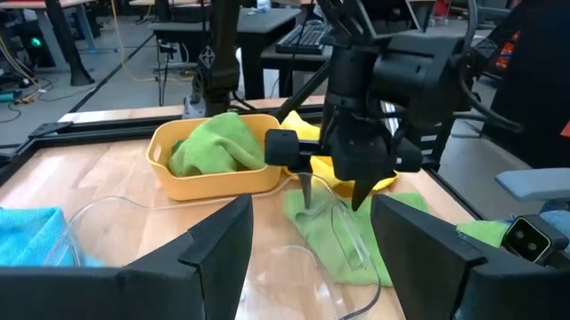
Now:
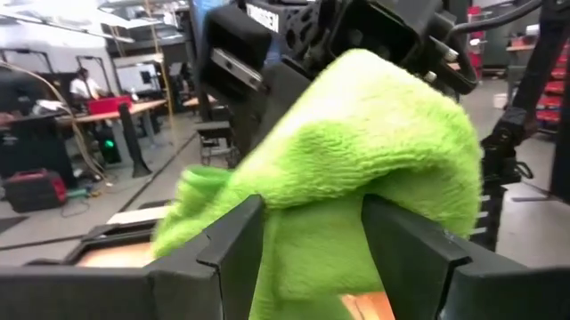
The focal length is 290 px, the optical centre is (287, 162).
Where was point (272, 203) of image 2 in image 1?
moved
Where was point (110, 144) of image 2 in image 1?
[38, 43]
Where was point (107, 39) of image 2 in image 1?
out of view
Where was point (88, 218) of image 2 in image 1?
[20, 126]
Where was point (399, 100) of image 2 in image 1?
moved
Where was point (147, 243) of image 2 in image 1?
[106, 143]
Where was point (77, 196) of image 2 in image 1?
[3, 101]
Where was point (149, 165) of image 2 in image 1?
[90, 73]
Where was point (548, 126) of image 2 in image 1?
[496, 71]
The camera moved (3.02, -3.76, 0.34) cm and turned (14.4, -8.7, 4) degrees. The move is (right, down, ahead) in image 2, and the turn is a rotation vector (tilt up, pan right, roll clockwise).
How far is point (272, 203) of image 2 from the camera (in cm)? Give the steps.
Match in image 1: it moved, so can't triangulate
Estimated depth ~ 10.3 cm
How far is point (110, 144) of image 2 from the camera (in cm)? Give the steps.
Match in image 1: (38, 43)
Lens distortion: small
Corrected for the turn = (38, 43) rotated by (-14.4, 8.7, -4) degrees = (113, 143)
Shift in x = 113 - 110 = 3 px, too small to triangulate
Estimated depth ~ 428.9 cm
